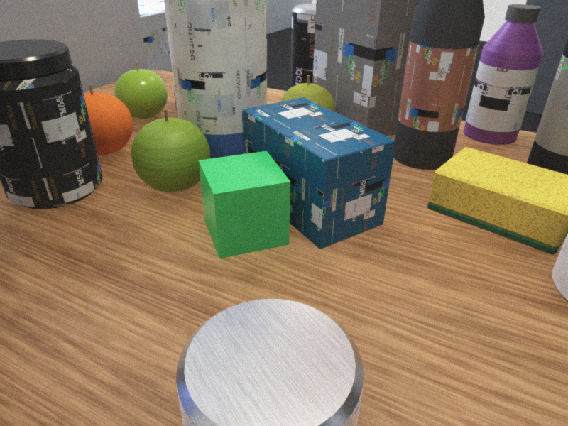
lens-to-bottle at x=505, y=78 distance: 463 mm.
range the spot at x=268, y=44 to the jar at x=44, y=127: 3955 mm.
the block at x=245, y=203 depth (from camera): 305 mm.
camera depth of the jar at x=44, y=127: 338 mm.
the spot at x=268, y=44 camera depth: 4020 mm.
